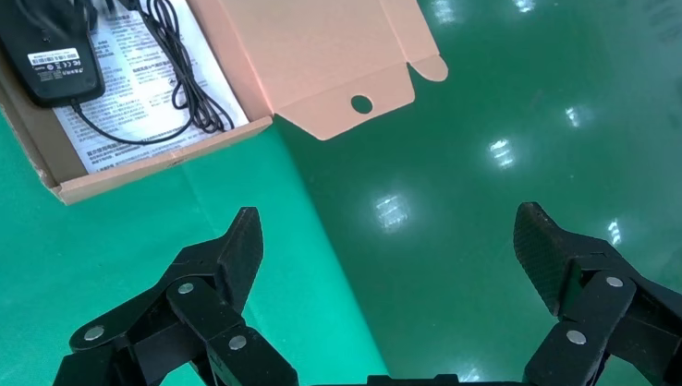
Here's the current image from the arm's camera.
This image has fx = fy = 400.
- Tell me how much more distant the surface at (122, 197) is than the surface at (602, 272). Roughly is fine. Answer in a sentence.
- The difference in camera distance, the surface at (122, 197) minus the surface at (602, 272), is 26cm.
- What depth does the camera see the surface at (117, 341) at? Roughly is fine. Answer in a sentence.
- The range from the camera to the surface at (117, 341) is 9cm.
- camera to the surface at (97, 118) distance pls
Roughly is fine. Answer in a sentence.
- Looking through the camera, the surface at (97, 118) is about 36cm away.
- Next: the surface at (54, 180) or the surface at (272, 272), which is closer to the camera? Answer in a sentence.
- The nearer to the camera, of the surface at (54, 180) and the surface at (272, 272), is the surface at (54, 180).
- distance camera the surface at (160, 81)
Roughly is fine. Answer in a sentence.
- From where the picture was taken, the surface at (160, 81) is about 39cm away.
